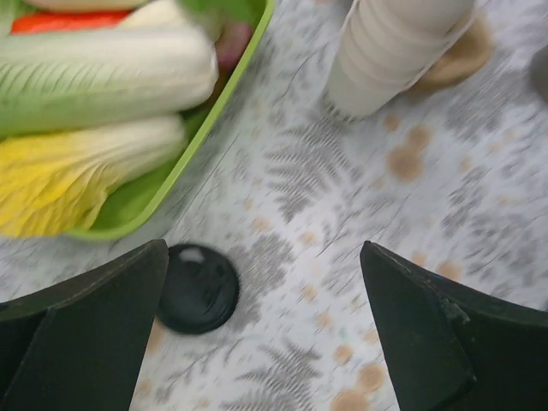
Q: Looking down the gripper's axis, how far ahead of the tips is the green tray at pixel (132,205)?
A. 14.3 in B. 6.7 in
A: B
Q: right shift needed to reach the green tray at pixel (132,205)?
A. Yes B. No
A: B
